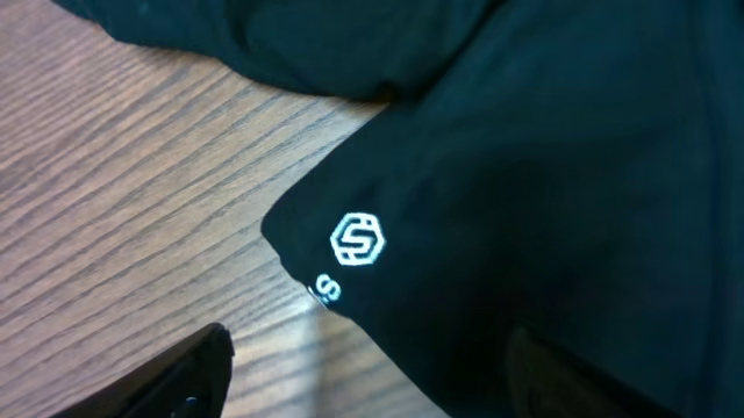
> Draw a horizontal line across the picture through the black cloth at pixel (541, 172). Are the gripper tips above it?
no
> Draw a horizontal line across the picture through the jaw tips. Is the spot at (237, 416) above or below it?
below
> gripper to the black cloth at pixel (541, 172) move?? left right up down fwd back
59 millimetres right, 28 millimetres up and 52 millimetres forward
